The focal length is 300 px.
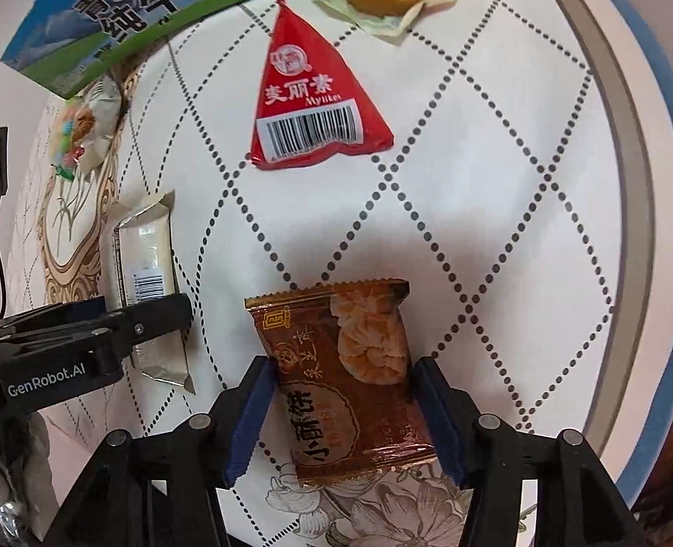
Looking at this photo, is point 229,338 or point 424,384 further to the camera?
point 229,338

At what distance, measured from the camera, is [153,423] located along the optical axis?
0.497 feet

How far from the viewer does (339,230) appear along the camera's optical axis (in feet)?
0.369

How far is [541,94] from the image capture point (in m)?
0.084

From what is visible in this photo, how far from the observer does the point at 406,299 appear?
108 millimetres

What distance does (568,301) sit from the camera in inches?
3.54

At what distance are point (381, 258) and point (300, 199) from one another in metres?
0.039

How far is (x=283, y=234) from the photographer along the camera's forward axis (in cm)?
11.8

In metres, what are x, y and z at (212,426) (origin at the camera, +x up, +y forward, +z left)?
(-0.040, 0.067, 0.033)

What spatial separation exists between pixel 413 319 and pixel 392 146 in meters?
0.066

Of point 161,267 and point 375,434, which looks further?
point 161,267

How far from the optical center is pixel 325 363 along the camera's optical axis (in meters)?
0.101

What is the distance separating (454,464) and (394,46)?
0.508 feet

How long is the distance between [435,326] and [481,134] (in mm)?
75

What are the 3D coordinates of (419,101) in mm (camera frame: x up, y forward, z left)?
(68, 101, -32)

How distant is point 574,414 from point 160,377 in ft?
0.686

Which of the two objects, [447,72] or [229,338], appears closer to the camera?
[447,72]

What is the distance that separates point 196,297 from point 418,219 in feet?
0.348

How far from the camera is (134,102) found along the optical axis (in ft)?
0.513

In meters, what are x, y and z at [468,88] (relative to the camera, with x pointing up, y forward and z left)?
(0.074, 0.095, -0.052)

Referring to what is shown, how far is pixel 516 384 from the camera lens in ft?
0.318
